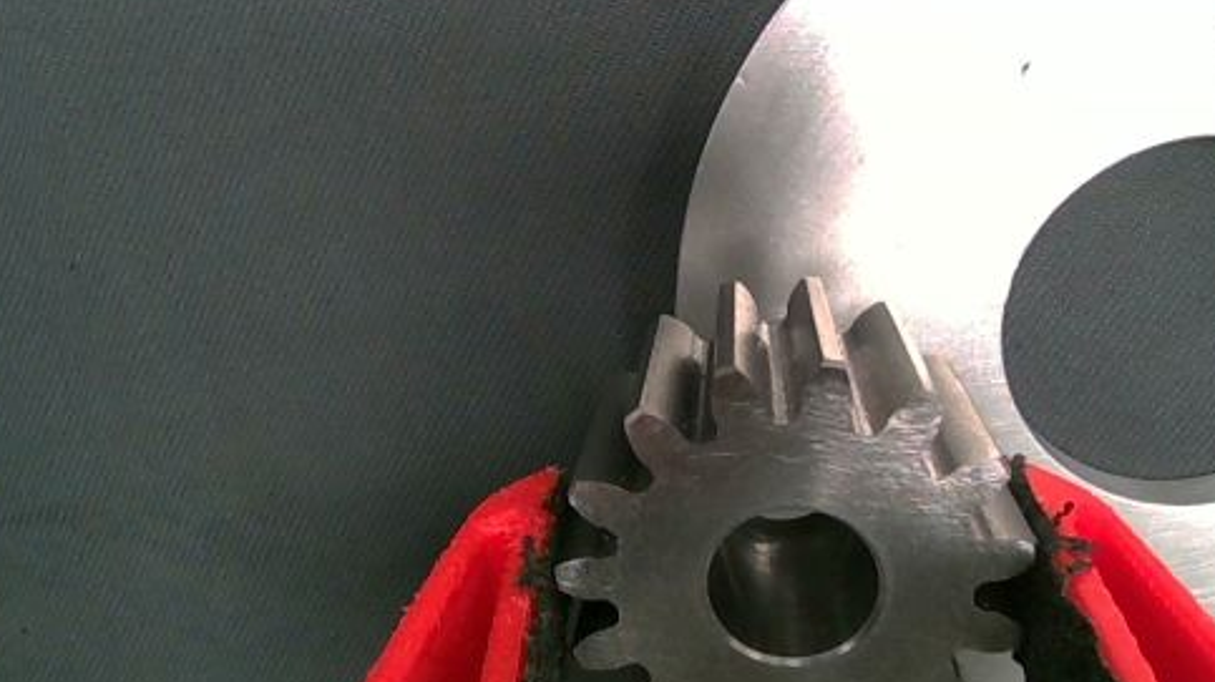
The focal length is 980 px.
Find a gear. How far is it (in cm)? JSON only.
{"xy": [803, 504], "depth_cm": 8.0}
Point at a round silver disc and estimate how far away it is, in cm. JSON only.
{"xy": [1037, 16], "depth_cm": 11.7}
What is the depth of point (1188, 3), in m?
0.114
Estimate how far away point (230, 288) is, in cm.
14.3
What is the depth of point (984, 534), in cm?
8.1
